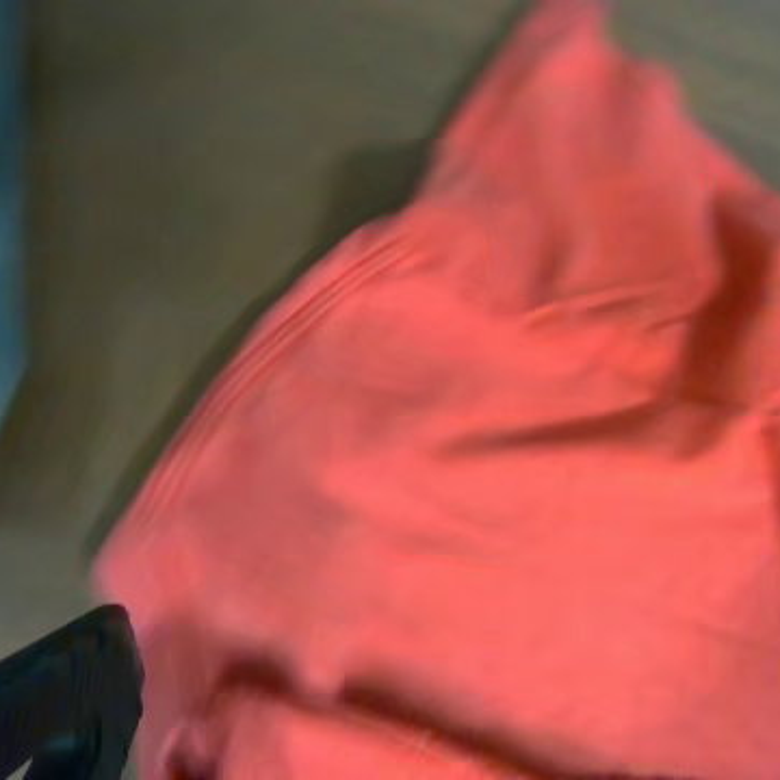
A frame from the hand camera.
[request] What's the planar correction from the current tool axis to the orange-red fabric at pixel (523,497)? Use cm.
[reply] right by 1.6 and down by 9.4
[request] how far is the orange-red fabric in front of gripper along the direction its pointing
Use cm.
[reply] 17.0
